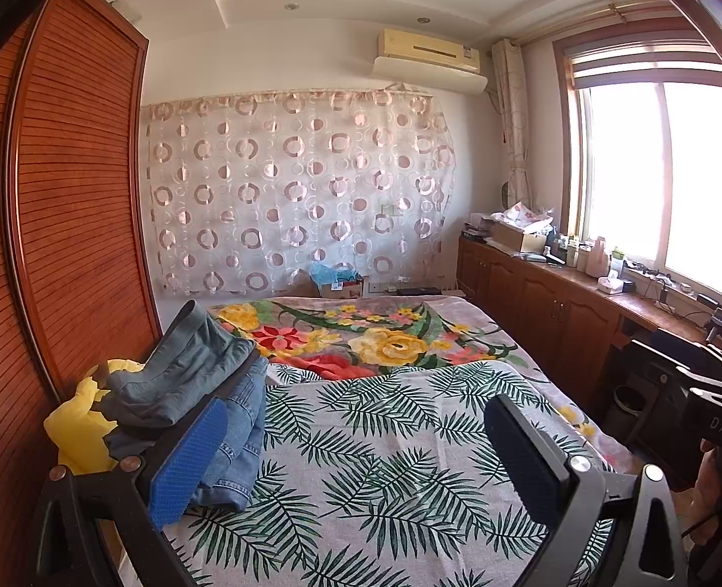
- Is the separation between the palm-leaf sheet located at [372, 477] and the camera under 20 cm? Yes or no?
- No.
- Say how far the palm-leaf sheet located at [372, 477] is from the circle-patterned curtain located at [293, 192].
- 192 cm.
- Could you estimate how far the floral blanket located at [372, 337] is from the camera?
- 122 cm.
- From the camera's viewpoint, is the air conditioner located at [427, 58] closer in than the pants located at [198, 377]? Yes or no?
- No.
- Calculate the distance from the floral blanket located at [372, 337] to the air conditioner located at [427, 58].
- 192 cm.
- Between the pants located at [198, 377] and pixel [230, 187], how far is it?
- 188 cm.
